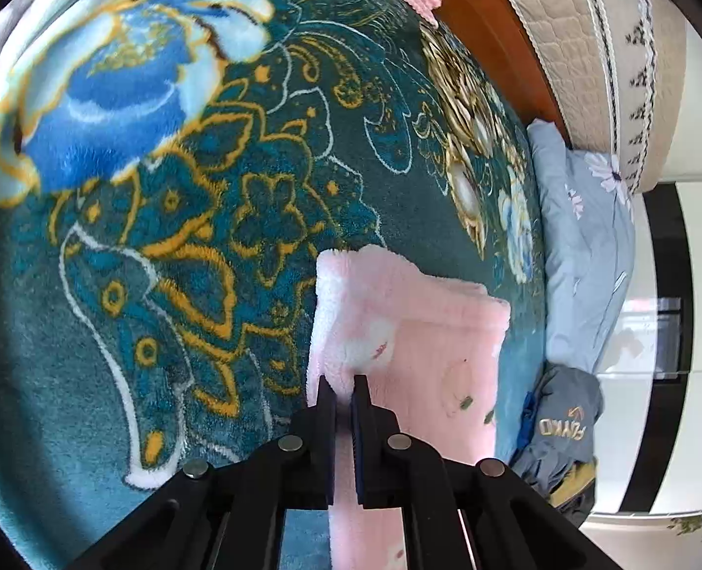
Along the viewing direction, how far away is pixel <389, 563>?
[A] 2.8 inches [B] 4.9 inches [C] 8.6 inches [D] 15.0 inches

B

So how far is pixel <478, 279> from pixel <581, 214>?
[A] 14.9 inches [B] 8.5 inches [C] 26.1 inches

C

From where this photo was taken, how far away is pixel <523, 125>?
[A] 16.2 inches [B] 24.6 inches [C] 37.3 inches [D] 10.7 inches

B

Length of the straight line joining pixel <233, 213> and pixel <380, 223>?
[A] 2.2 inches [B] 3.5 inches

B

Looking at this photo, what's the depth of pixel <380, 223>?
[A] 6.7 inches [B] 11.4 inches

A

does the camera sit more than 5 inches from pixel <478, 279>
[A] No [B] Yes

B

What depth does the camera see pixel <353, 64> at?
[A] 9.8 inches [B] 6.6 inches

B

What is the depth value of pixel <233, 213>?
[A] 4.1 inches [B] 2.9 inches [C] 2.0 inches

A

